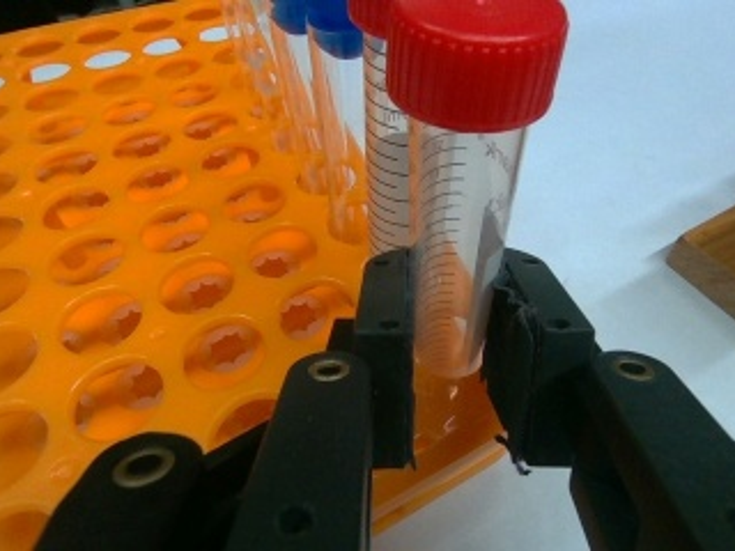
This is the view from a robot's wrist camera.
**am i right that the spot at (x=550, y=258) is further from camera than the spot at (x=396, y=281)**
yes

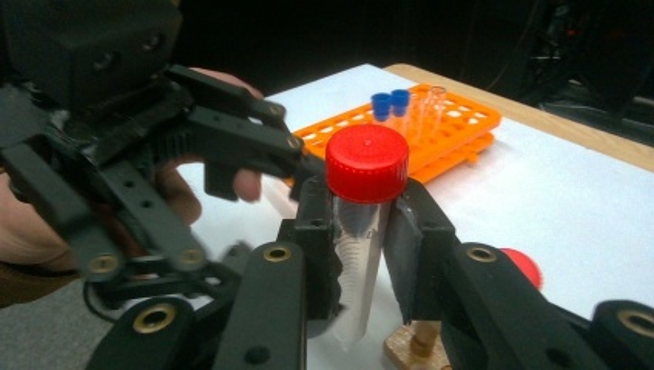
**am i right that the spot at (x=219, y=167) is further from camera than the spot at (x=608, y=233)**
no

